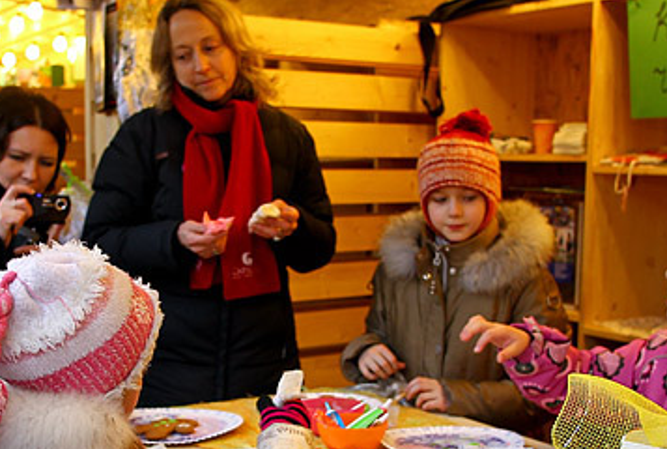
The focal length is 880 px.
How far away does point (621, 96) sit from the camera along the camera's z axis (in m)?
3.34

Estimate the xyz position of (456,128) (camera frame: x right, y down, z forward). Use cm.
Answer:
(35, -27, 265)

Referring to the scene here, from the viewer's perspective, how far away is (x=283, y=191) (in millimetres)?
2732

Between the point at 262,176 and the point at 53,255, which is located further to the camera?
the point at 262,176

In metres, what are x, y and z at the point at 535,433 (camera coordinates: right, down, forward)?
(0.58, 0.61, 2.58)

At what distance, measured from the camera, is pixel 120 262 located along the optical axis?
97.6 inches

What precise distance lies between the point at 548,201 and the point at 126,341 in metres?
2.64

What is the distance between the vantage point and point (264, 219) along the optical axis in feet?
7.97

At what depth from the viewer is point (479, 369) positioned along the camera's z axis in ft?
8.08

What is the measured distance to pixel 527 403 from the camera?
7.48 ft

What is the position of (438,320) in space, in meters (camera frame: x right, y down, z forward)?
(0.29, 0.27, 2.50)

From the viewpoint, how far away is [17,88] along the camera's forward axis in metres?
2.48

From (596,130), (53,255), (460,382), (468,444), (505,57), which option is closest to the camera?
(53,255)

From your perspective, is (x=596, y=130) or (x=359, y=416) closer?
(x=359, y=416)

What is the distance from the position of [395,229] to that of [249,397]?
26.0 inches

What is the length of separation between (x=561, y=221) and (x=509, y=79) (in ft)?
2.56

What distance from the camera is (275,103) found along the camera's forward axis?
3.25m

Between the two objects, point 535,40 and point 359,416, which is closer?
point 359,416

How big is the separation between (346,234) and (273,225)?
4.00ft

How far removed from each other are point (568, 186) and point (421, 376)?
1.62 metres

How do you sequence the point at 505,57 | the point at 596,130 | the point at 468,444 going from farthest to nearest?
the point at 505,57, the point at 596,130, the point at 468,444

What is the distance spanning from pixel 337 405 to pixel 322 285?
5.36 feet

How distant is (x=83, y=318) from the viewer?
4.11 ft
